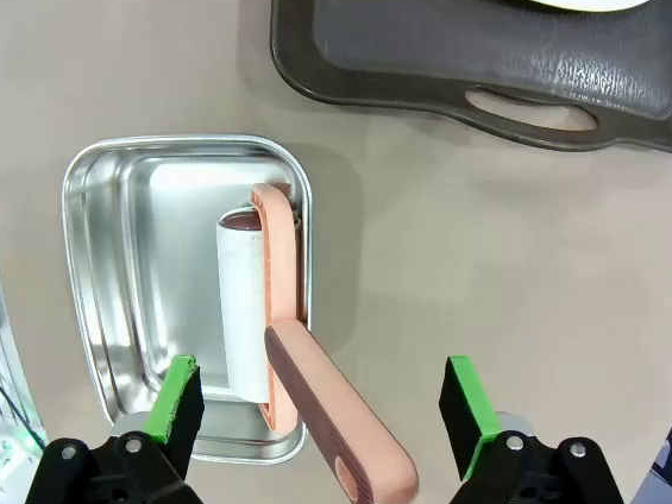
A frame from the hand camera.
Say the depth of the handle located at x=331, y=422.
13.0 centimetres.
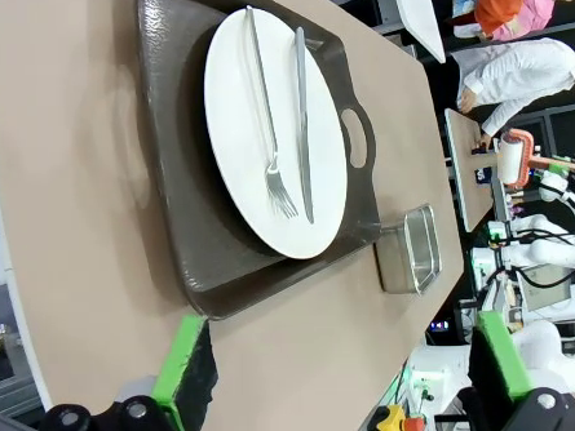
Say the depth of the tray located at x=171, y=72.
35.5 centimetres.
